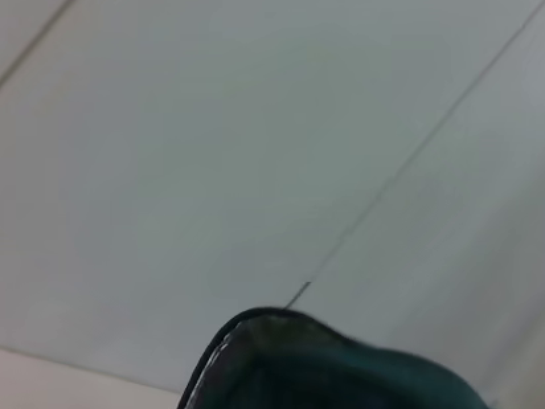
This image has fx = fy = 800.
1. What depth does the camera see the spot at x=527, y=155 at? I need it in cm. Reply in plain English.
It's 83.1 cm away.
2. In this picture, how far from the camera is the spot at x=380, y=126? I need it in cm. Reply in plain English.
I'd say 63.5 cm.
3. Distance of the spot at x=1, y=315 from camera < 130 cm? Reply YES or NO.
YES
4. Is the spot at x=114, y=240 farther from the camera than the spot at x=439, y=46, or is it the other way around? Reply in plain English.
The farther one is the spot at x=439, y=46.
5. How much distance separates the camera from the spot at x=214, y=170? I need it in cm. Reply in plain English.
Roughly 54.8 cm.
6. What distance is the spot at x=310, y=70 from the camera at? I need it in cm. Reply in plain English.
Around 54.7 cm.
